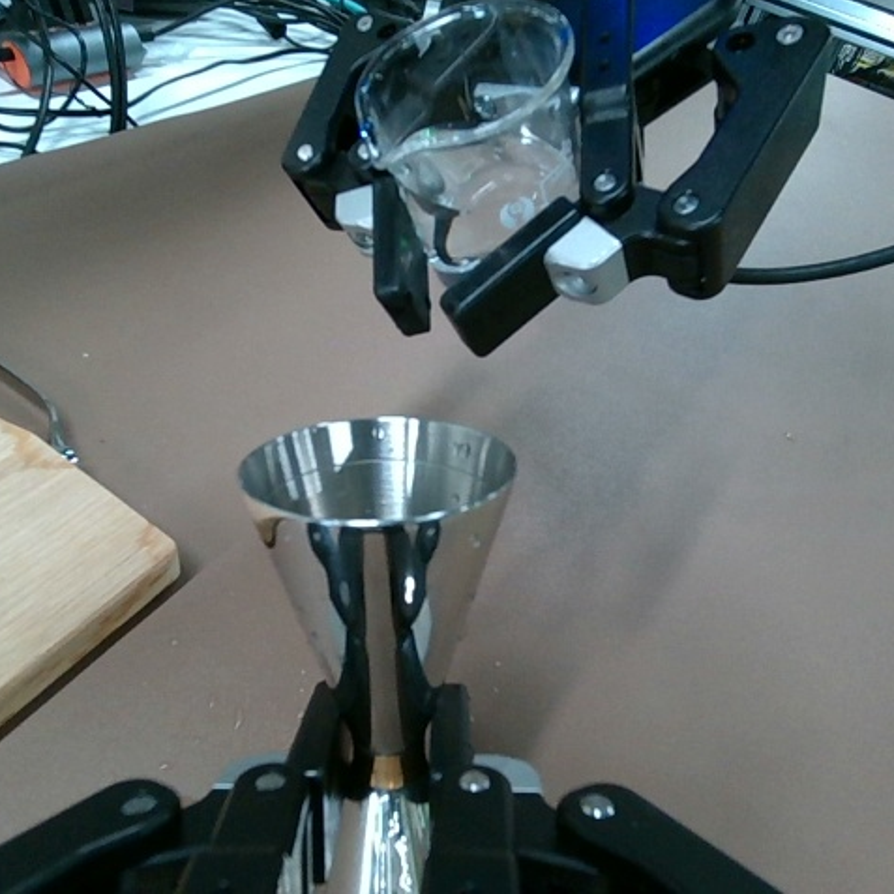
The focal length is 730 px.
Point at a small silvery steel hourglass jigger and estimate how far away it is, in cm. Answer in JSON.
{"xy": [357, 555], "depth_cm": 10.8}
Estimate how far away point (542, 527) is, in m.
0.311
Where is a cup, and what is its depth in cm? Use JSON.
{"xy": [463, 105], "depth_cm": 19.0}
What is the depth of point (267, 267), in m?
0.402
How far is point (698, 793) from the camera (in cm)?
24.3
